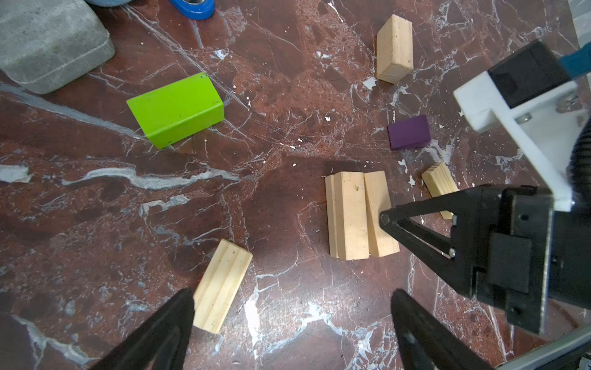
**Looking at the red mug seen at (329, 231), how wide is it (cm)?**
No red mug in view, so I can't say.

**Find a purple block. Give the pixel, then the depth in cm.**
(408, 132), 24.4 cm

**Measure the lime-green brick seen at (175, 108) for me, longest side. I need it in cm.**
6.1 cm

